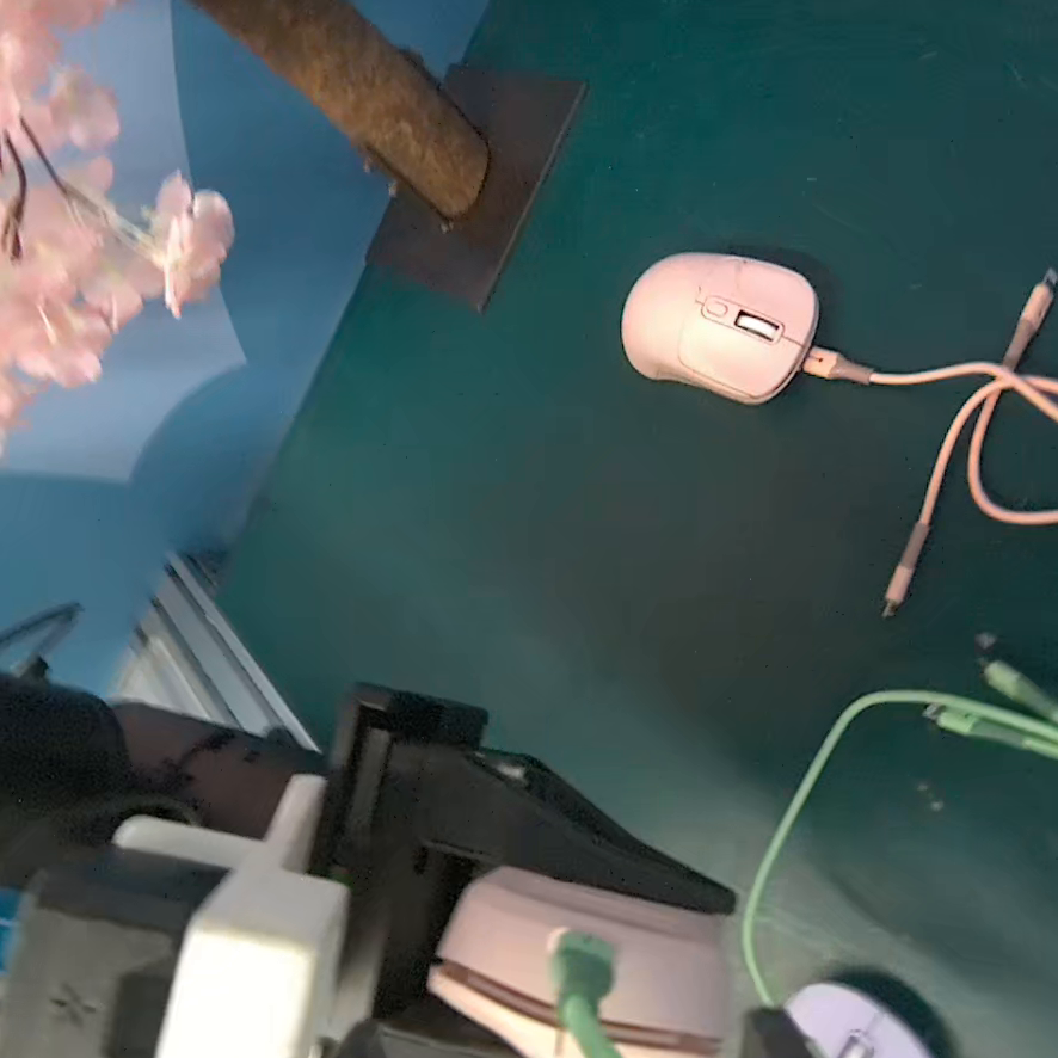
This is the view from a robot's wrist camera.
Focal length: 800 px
1. distance camera the mouse located at column 715, row 313
Report lengths in centimeters. Use a full sentence.
The depth of the mouse located at column 715, row 313 is 37.7 centimetres.
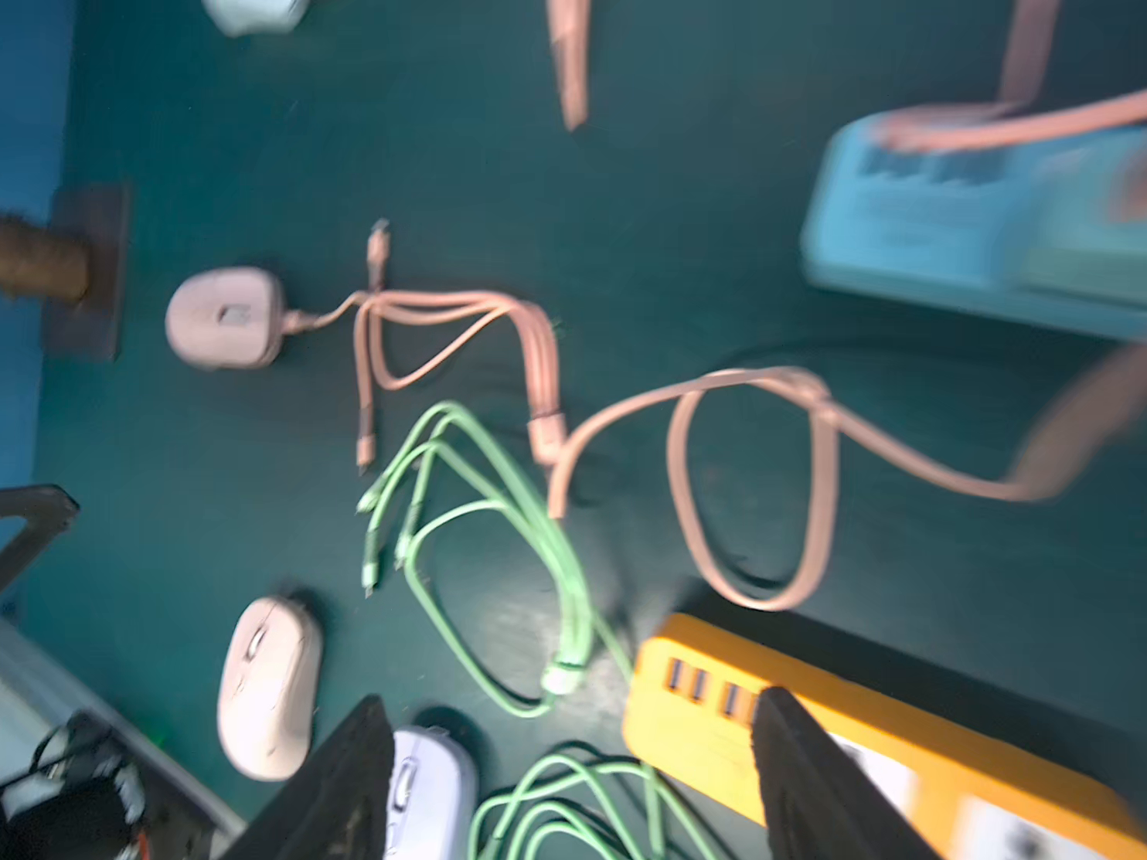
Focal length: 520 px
2. distance camera the mouse located at column 268, row 684
Report lengths in centimeters. Use a full sentence.
The depth of the mouse located at column 268, row 684 is 31.8 centimetres.
